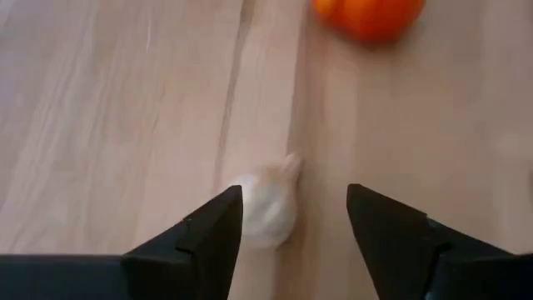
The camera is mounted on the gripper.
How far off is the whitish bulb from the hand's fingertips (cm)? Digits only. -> 3.0
